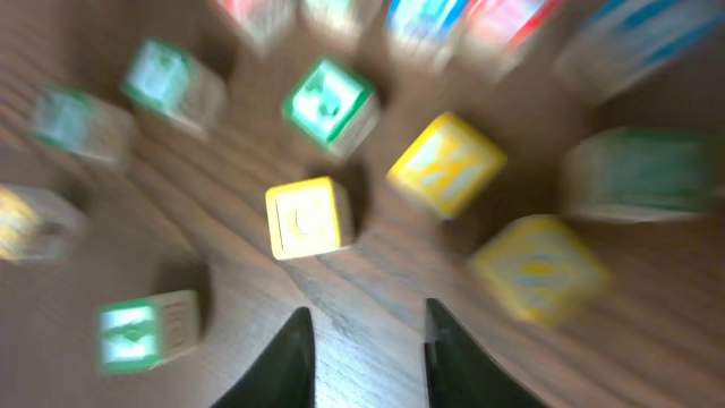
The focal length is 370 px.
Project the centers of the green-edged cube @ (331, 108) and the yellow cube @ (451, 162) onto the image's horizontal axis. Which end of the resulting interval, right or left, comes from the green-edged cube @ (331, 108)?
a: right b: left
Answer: b
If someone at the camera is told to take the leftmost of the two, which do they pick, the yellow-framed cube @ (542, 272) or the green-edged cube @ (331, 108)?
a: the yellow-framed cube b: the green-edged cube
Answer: b
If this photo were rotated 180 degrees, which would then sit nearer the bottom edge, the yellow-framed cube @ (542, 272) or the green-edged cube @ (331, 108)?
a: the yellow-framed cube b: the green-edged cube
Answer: b
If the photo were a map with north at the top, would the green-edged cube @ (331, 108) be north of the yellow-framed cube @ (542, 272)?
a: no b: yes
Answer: b
